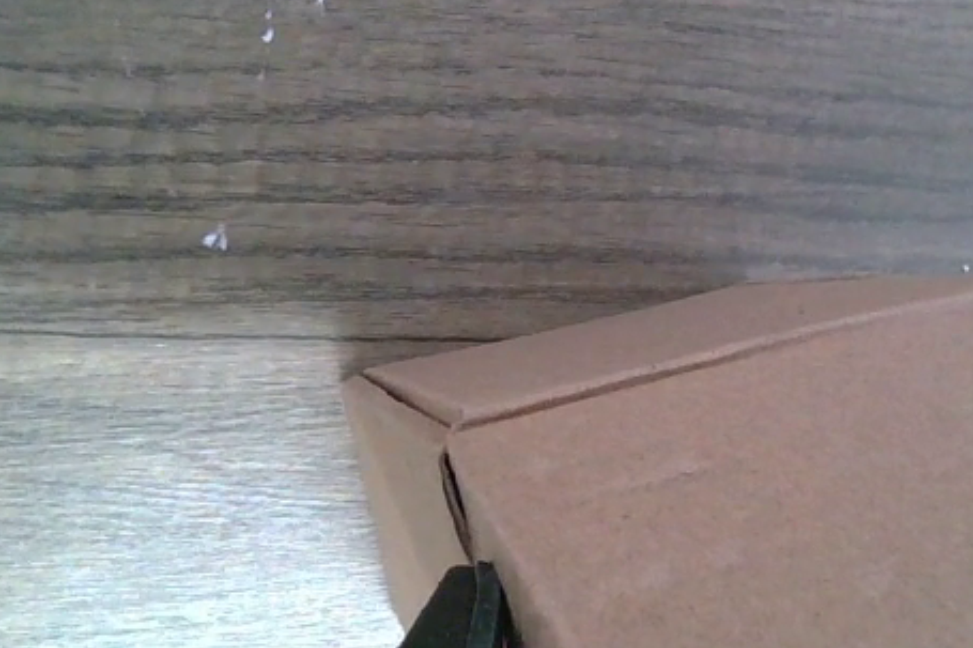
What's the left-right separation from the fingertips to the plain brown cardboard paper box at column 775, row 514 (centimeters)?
2.7 centimeters right or so.

